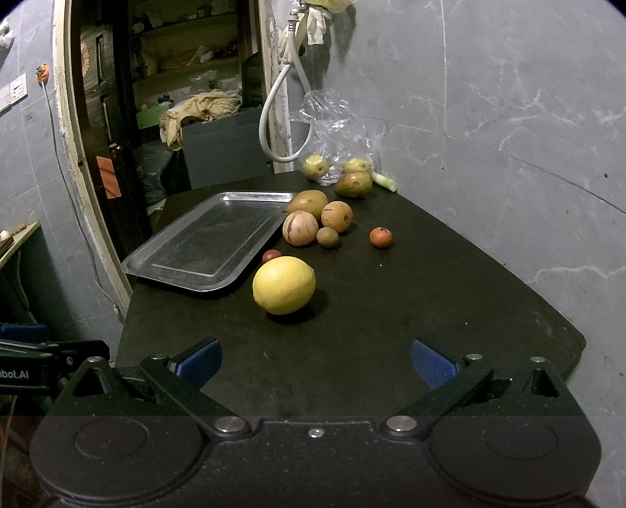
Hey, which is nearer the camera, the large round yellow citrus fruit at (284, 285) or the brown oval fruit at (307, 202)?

the large round yellow citrus fruit

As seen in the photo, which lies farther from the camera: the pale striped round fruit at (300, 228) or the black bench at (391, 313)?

the pale striped round fruit

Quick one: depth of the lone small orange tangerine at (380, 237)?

about 37.9 centimeters

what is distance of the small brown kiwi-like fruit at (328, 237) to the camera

about 38.6 centimeters

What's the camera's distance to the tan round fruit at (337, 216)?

about 40.8 centimeters

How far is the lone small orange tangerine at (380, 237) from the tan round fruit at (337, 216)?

about 7.1 centimeters

